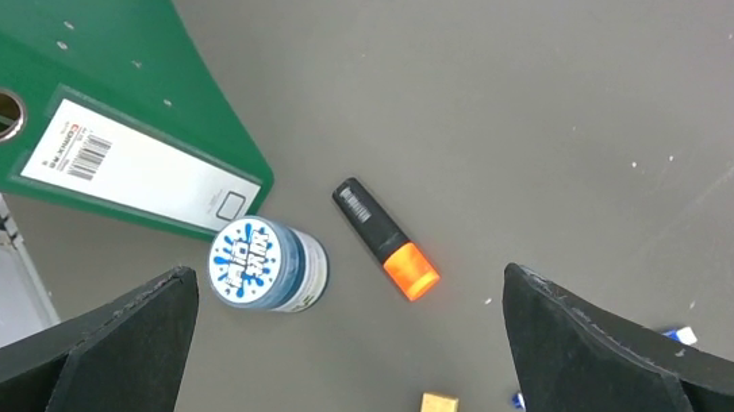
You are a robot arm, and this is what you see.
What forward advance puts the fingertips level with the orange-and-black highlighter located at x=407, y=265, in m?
Around 0.130 m to go.
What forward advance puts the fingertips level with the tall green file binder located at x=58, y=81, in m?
Around 0.141 m to go.
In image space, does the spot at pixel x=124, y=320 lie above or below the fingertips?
The spot at pixel x=124, y=320 appears below the fingertips in the picture.
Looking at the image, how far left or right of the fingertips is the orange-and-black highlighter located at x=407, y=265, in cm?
4.3 cm to the right or so.
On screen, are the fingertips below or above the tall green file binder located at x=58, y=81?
In the photo, the fingertips are below the tall green file binder located at x=58, y=81.
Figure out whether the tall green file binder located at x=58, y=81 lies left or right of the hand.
Left, no doubt.
